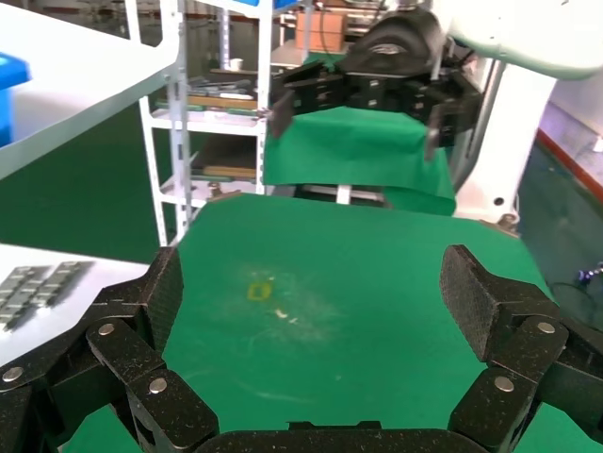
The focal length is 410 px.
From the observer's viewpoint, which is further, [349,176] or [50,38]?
[349,176]

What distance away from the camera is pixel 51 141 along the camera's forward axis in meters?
0.340

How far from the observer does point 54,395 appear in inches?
3.61

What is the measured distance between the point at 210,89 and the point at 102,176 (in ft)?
3.906

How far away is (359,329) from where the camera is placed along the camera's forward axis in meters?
0.529

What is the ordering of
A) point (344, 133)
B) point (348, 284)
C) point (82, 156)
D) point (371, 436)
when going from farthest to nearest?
point (82, 156) > point (344, 133) > point (348, 284) > point (371, 436)

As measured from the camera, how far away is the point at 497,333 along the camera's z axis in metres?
0.123

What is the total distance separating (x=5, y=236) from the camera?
1854mm

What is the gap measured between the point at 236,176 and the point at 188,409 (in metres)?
1.653

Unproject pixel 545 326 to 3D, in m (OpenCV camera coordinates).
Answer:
(0.064, 0.026, 0.109)

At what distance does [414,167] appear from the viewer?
51.84 inches

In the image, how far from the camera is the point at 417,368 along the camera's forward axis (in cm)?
48.6

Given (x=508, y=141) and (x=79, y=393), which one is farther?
(x=508, y=141)

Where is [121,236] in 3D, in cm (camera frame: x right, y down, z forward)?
(-86.8, 4.8, 192.6)

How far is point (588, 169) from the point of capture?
9.858ft

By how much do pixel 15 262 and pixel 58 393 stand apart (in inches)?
31.46

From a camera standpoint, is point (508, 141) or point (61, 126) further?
point (508, 141)

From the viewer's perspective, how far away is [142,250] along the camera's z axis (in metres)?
1.849

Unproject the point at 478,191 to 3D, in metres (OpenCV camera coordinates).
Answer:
(0.763, -0.152, 1.811)

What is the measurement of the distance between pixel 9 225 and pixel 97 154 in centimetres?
88.0

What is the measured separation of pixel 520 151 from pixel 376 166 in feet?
2.485

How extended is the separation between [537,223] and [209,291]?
2525mm

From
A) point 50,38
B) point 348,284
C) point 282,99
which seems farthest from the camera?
point 348,284
